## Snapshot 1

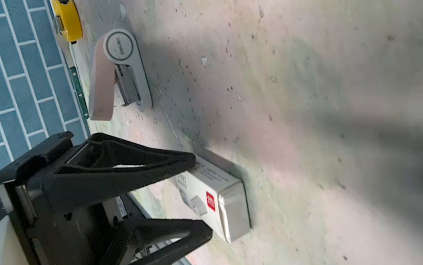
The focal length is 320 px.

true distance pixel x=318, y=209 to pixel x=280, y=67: 5 centimetres
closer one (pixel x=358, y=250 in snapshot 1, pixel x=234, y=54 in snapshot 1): pixel x=358, y=250 in snapshot 1
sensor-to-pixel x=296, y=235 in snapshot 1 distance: 15 centimetres
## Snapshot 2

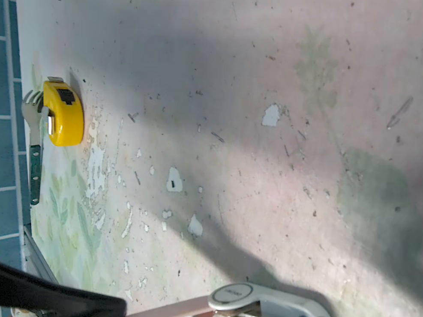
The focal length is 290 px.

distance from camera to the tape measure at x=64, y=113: 35 centimetres
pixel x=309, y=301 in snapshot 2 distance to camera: 12 centimetres
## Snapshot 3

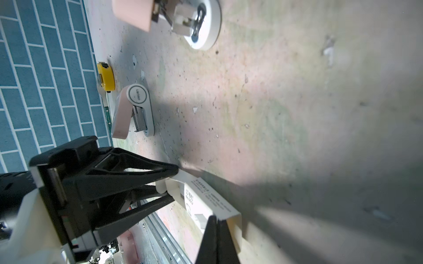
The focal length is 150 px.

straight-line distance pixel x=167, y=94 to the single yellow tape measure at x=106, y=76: 29 centimetres
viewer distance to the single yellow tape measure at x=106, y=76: 34 centimetres
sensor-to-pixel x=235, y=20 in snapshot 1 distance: 13 centimetres
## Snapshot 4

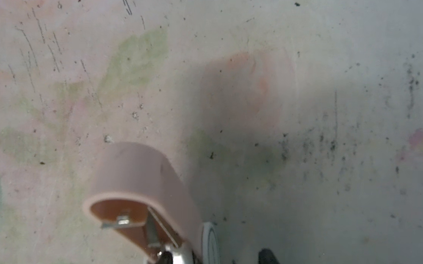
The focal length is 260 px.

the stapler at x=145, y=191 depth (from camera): 7 centimetres
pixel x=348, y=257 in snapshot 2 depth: 11 centimetres
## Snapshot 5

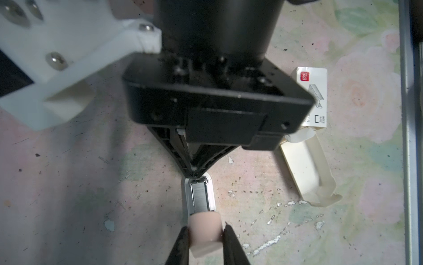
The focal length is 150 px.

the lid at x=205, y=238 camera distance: 8 centimetres
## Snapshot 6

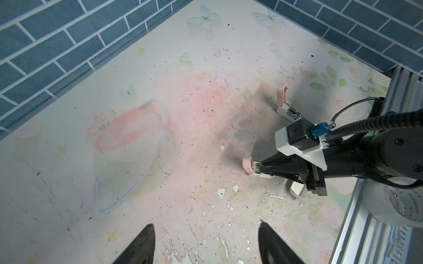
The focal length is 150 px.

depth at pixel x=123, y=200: 31 centimetres
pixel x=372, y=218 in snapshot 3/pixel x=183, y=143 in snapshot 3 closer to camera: pixel x=372, y=218 in snapshot 3
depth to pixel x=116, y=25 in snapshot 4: 15 centimetres
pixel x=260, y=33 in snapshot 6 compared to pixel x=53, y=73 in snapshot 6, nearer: pixel x=53, y=73 in snapshot 6
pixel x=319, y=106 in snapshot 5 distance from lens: 15 centimetres
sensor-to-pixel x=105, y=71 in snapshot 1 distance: 25 centimetres
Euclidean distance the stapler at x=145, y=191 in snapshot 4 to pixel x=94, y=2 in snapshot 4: 14 centimetres
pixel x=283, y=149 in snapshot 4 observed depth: 13 centimetres
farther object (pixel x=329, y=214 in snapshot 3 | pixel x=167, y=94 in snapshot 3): pixel x=167, y=94 in snapshot 3
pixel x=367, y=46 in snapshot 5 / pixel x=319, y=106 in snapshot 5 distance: 10 centimetres
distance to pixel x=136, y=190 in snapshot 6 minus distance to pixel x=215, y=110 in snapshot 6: -8 centimetres
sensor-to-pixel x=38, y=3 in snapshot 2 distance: 46 centimetres
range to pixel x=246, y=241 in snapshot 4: 13 centimetres
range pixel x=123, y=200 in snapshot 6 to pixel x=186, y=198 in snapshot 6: 13 centimetres
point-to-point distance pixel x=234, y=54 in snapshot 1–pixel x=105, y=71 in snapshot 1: 14 centimetres
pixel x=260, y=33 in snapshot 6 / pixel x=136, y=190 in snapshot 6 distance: 60 centimetres
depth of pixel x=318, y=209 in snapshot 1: 13 centimetres
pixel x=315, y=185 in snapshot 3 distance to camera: 6 centimetres
